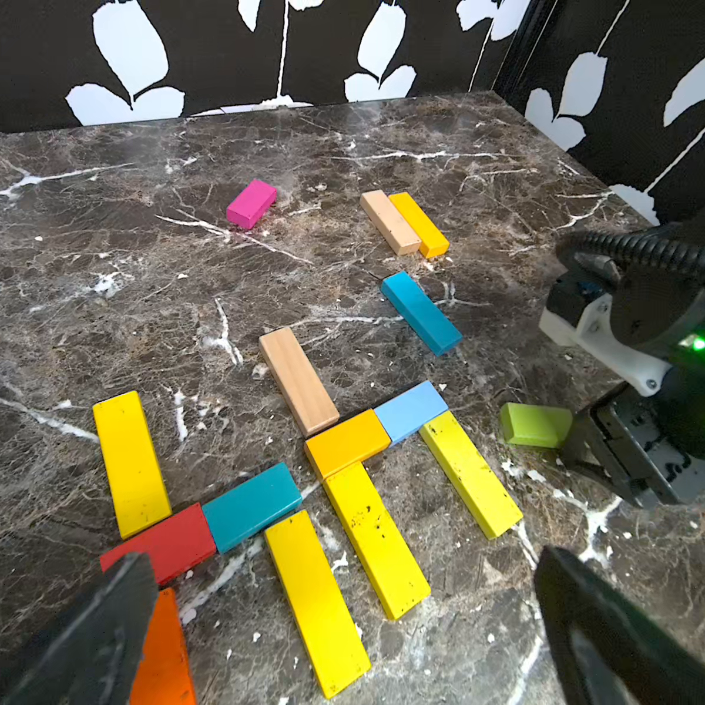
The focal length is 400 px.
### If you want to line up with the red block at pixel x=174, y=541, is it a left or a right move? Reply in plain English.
Confirmed: left.

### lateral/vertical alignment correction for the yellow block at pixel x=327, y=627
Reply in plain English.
About 0.7 cm to the left and 15.6 cm down.

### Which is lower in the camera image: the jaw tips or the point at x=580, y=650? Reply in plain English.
In the camera image, the point at x=580, y=650 appears lower than the jaw tips.

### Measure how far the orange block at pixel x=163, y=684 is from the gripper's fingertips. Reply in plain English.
18.6 cm from the fingertips.

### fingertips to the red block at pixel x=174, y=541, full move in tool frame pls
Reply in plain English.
Using the gripper's own axes, the move from the fingertips to the red block at pixel x=174, y=541 is 9.9 cm to the left, 12.1 cm down and 10.0 cm forward.

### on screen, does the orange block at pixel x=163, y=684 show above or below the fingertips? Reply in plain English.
The orange block at pixel x=163, y=684 appears below the fingertips in the shot.

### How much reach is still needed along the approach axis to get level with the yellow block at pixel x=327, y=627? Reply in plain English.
Estimated 7.3 cm.

